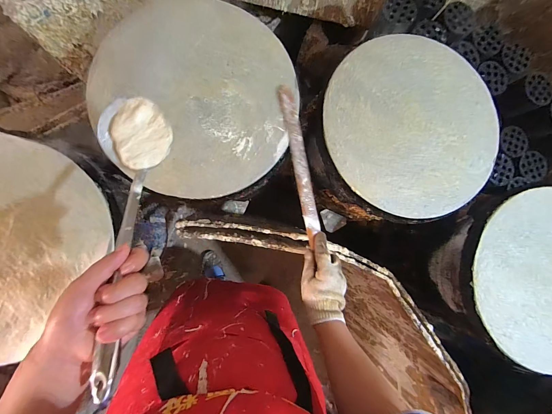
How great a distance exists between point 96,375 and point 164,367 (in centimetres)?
17.9

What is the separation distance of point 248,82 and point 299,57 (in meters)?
0.810

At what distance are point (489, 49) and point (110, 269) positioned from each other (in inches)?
42.51

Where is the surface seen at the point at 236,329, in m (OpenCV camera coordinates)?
(-0.074, 0.229, 0.507)

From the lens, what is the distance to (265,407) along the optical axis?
247 mm

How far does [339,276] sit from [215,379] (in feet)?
0.863

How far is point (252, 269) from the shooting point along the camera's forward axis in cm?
137.2

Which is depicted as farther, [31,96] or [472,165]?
[31,96]

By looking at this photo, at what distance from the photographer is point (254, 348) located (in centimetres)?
45.3

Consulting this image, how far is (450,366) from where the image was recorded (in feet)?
2.062

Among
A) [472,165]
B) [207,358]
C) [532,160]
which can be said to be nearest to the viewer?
[207,358]

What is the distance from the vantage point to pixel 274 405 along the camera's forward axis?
0.858ft

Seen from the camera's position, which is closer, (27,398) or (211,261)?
(27,398)

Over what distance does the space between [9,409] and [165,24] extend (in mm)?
574

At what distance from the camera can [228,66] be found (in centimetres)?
51.4

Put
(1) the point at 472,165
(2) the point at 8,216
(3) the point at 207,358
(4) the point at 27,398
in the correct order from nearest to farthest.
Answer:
(4) the point at 27,398 < (3) the point at 207,358 < (2) the point at 8,216 < (1) the point at 472,165

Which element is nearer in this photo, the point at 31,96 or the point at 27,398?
the point at 27,398

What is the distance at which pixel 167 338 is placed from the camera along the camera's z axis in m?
0.508

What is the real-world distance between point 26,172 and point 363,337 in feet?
4.187

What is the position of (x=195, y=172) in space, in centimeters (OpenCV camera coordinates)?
(-15.0, -6.5, 50.5)

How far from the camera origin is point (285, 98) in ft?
1.724

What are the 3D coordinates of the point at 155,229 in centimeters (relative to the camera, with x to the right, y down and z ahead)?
(-34.9, 6.7, 78.8)

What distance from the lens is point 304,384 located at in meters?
0.428
